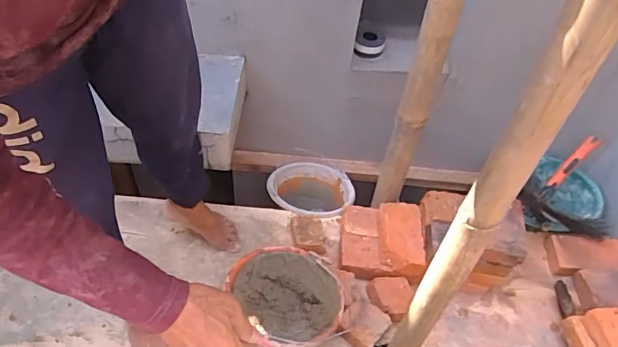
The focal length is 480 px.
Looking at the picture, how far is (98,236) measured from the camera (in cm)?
42.4

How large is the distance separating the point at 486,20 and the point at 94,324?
131.7 cm

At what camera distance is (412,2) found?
1293 millimetres

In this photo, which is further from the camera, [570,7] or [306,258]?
[306,258]

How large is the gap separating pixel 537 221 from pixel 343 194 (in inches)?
19.99

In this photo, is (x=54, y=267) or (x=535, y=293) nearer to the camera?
(x=54, y=267)

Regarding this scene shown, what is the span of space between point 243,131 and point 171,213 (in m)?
0.41

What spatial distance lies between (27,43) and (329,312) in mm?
795

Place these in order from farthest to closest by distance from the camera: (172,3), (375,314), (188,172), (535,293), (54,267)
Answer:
(535,293)
(375,314)
(188,172)
(172,3)
(54,267)

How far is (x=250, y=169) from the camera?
5.058 feet

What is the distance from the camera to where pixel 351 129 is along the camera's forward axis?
144.0cm

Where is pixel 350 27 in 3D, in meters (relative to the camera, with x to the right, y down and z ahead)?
(0.087, -0.334, 1.172)

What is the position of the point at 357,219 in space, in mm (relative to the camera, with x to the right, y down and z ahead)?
(121, 125, 1291)

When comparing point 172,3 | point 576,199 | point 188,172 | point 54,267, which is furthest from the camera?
point 576,199

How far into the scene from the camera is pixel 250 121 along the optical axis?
1449mm

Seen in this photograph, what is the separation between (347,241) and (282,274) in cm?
26.9

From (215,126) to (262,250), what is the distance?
301 mm

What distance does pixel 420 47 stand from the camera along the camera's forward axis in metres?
0.98

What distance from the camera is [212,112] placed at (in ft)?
3.63

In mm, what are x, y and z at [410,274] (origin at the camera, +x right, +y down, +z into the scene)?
(239, 248, 1176)

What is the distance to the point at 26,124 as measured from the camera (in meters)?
0.56

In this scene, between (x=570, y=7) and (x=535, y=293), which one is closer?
(x=570, y=7)

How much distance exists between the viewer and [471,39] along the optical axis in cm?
148.6
